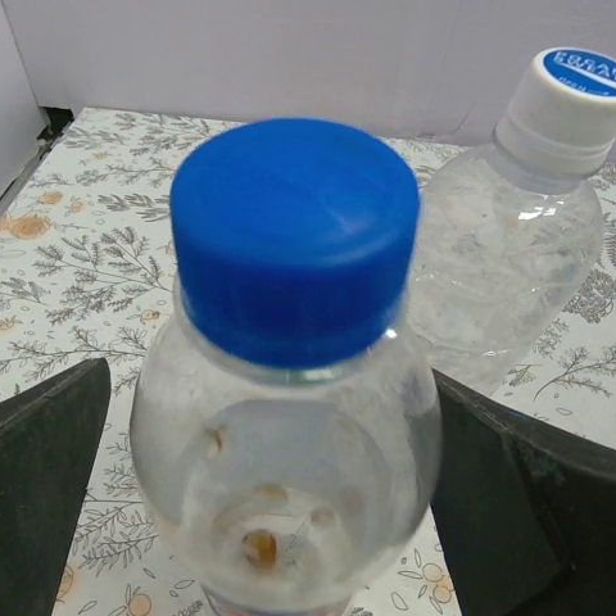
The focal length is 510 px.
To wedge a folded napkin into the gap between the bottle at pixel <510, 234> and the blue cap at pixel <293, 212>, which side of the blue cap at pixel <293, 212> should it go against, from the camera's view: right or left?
right
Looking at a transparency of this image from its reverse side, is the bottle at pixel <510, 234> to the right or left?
left
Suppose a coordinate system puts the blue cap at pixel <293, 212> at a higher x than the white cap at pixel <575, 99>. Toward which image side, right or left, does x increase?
left
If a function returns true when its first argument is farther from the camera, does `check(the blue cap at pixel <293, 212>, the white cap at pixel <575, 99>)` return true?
no
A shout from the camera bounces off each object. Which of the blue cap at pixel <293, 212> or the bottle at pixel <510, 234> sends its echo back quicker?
the blue cap
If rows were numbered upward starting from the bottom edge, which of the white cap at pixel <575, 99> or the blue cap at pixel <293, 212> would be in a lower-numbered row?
the blue cap
